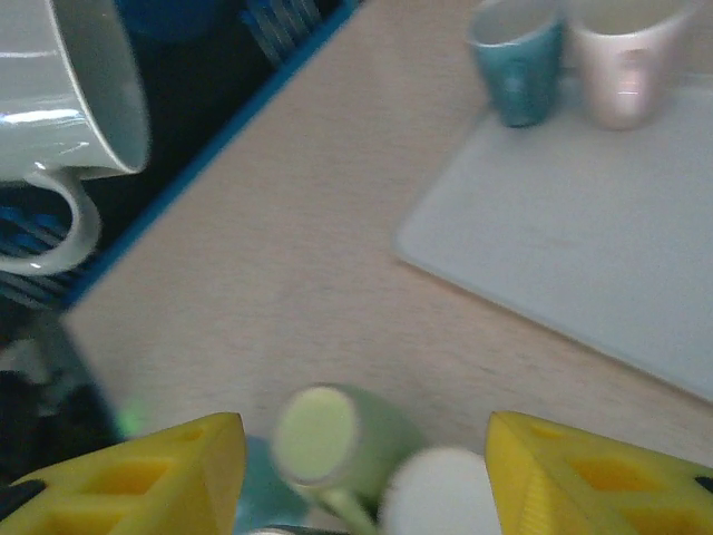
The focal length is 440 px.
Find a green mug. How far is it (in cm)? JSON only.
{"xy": [342, 439], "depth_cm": 23.7}
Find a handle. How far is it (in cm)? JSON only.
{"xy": [75, 247], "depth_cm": 15.0}
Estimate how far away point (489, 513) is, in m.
0.192
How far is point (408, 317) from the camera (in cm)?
38.1
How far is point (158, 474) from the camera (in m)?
0.068
